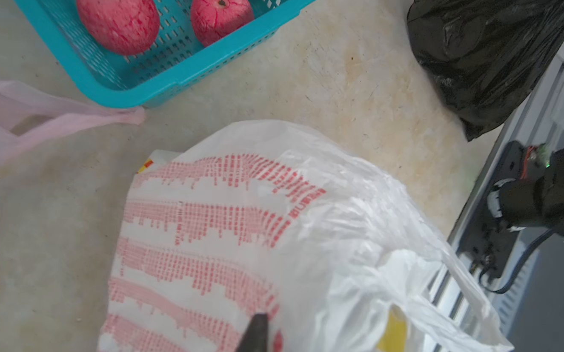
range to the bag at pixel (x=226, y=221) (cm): 14
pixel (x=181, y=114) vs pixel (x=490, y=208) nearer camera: pixel (x=181, y=114)
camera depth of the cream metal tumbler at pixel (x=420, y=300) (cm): not in the image
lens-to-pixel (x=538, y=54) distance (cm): 33
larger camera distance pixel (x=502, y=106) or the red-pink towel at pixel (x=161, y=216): red-pink towel not visible
